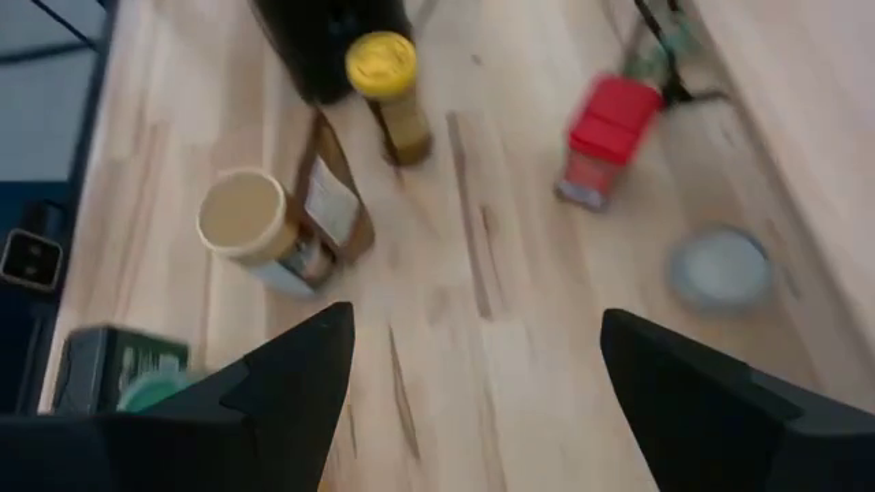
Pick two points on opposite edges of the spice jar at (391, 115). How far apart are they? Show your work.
Real size ≈ 10.6 cm
Endpoints: (376, 33), (400, 164)
Size in the image = √((400 - 376)² + (164 - 33)²) = 133 px
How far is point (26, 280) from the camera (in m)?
0.358
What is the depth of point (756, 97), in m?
0.215
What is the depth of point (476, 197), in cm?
37.7
